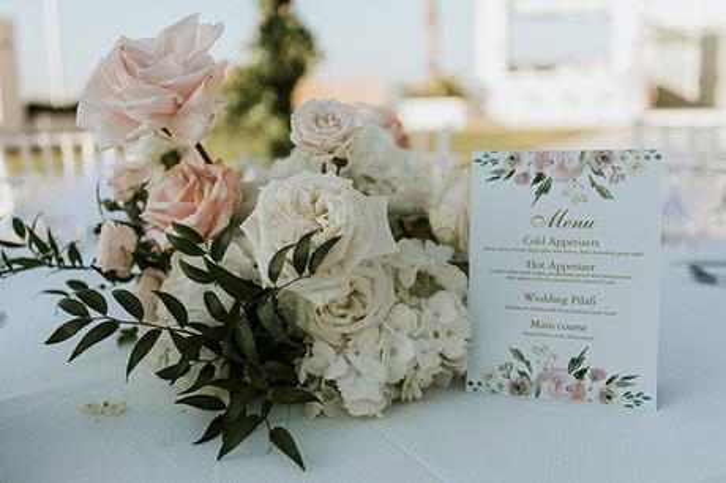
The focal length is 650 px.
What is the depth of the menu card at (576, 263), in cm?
63.1
